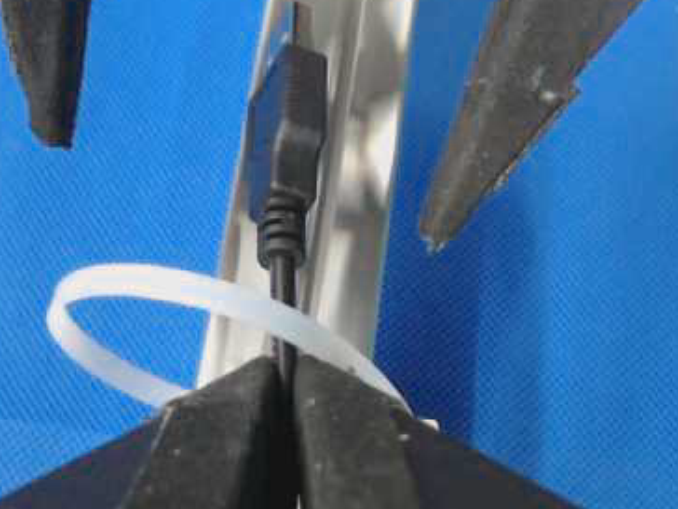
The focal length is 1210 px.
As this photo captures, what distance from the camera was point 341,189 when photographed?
0.230 m

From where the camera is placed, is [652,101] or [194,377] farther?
[652,101]

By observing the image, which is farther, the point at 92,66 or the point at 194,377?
the point at 92,66

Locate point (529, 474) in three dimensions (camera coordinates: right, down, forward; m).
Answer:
(0.037, 0.043, 0.235)

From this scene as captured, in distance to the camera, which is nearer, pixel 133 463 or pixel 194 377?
pixel 133 463

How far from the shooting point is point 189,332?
24.4 cm

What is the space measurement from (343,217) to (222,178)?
44 mm

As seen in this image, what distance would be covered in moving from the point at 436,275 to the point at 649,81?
2.81 inches

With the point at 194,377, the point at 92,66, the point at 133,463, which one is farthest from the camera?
the point at 92,66

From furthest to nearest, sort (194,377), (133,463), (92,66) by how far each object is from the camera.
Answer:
1. (92,66)
2. (194,377)
3. (133,463)

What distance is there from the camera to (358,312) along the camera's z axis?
21.7cm

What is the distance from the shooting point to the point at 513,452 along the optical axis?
0.778 feet

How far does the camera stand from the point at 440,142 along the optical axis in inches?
10.59

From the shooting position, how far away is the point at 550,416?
24.1 centimetres

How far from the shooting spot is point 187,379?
239mm

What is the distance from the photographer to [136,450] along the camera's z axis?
113 millimetres

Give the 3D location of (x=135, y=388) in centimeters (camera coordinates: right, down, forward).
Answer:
(-3.3, 2.2, 19.3)

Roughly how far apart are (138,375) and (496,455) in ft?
0.258

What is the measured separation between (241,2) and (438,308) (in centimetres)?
8.8

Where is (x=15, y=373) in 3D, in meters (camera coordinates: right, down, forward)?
(-0.064, 0.024, 0.237)

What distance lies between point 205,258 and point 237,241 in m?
0.032

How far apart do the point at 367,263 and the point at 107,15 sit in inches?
3.94

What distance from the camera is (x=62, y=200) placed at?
256 millimetres
